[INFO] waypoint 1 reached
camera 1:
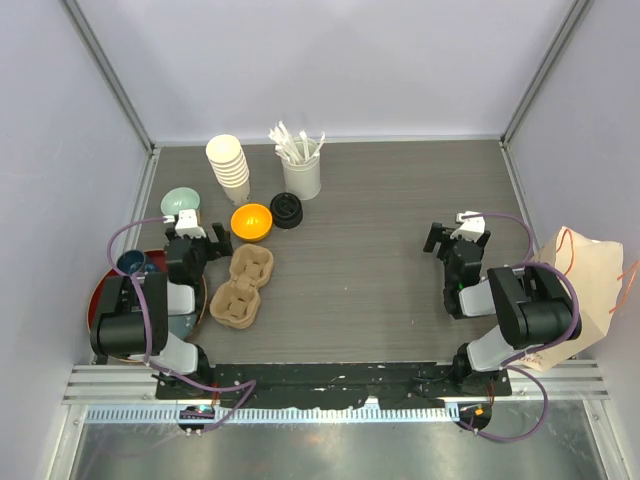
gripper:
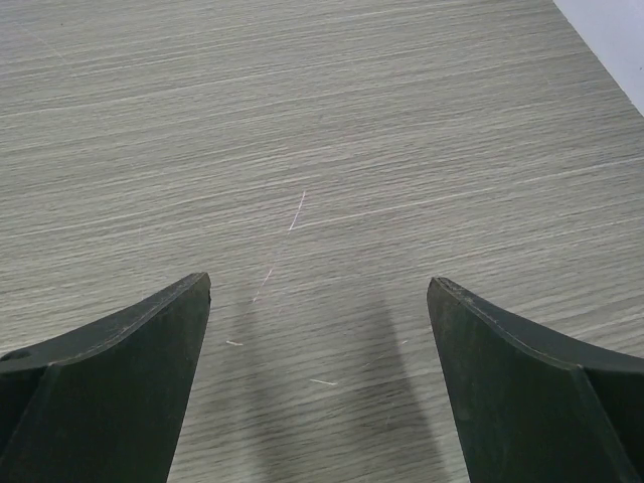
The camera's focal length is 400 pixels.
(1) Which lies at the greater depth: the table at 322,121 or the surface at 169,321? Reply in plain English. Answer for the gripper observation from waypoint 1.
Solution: Of the two, the table at 322,121 and the surface at 169,321, the farther is the table at 322,121.
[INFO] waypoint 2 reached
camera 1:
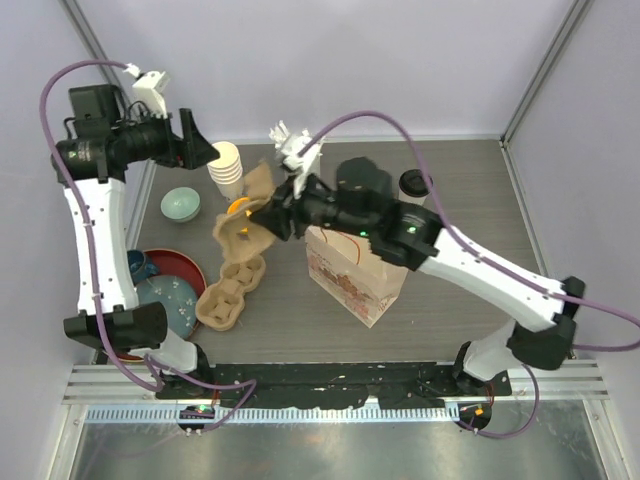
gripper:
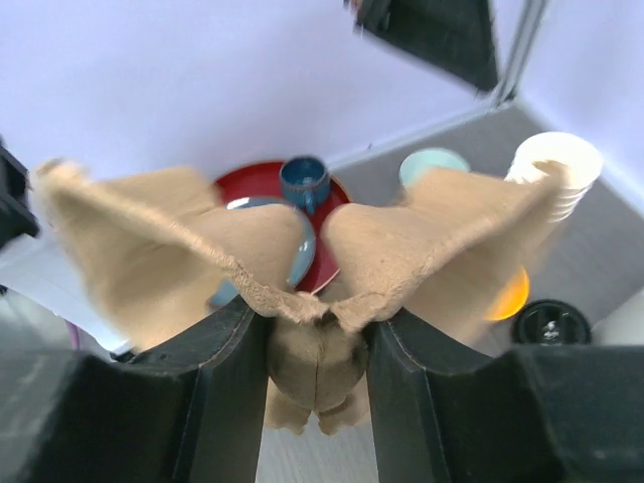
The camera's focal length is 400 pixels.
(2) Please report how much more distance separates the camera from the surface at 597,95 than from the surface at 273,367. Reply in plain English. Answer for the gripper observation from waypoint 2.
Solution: Behind the surface at 273,367, at a greater camera distance, sits the surface at 597,95, by 52.2 cm.
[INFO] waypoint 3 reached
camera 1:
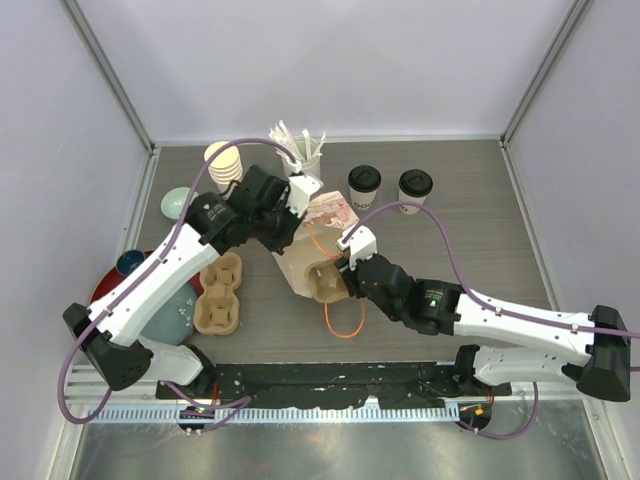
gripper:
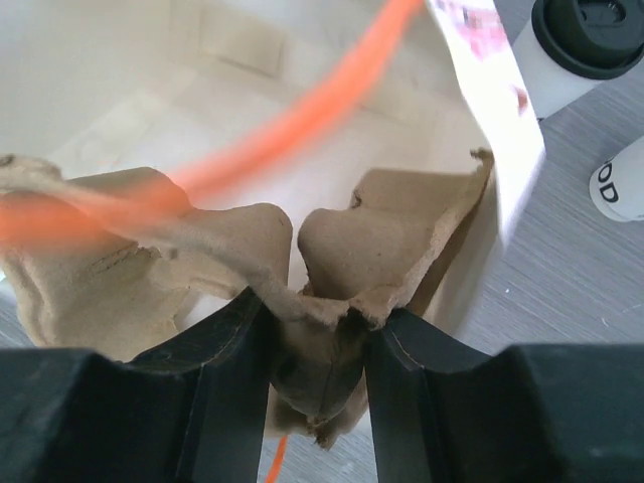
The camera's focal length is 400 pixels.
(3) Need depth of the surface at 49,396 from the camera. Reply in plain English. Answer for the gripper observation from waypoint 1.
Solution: The distance between the lens and the surface at 49,396 is 6.5 cm.
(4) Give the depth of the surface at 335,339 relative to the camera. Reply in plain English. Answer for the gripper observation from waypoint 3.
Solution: Measured from the camera, the surface at 335,339 is 10.6 cm away.
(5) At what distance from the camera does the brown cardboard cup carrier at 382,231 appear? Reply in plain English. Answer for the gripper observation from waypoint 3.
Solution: Measured from the camera, the brown cardboard cup carrier at 382,231 is 12.4 cm away.
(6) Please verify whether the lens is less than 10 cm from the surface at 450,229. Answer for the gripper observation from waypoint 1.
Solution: no
